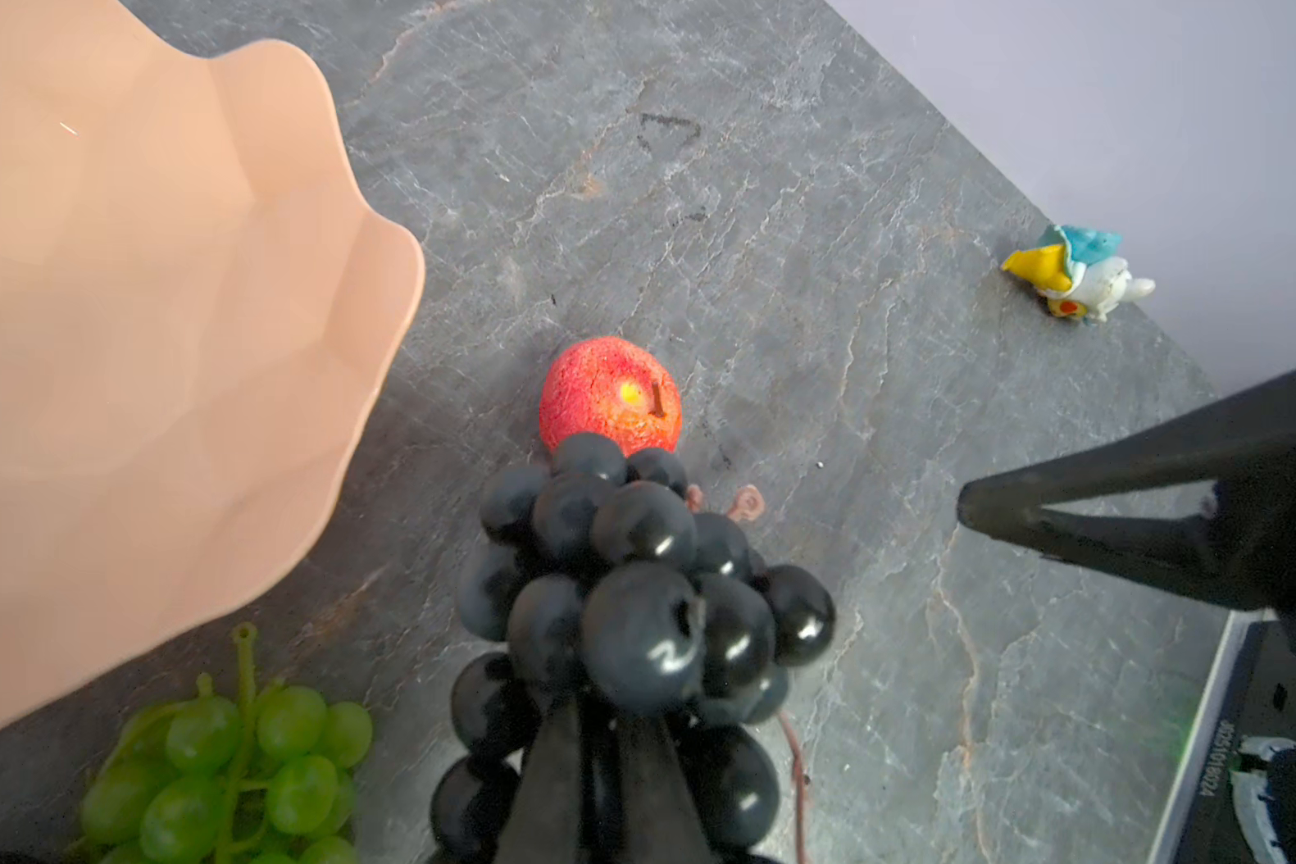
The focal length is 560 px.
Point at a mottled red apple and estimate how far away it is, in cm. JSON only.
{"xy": [608, 392], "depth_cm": 21.1}
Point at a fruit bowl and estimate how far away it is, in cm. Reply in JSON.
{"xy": [106, 286], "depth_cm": 22.5}
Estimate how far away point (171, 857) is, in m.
0.146
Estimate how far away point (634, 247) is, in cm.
30.7
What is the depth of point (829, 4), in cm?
45.4
